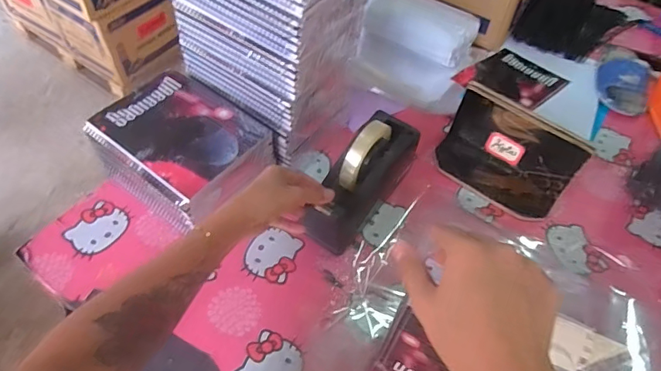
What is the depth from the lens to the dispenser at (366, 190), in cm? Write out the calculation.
Edges: (404, 121), (316, 242)
Actual size across the view ≈ 21.0 cm
Apparent size = √((404 - 316)² + (242 - 121)²) = 150 px
Focal length ≈ 470 px
Distance = focal length · actual size / apparent size = 470 · 21.0 / 150 = 65.8 cm
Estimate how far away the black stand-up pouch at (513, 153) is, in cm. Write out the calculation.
Edges: (450, 125), (565, 188)
Actual size across the view ≈ 19.7 cm
Apparent size = √((565 - 450)² + (188 - 125)²) = 131 px
Distance = focal length · actual size / apparent size = 470 · 19.7 / 131 = 70.7 cm
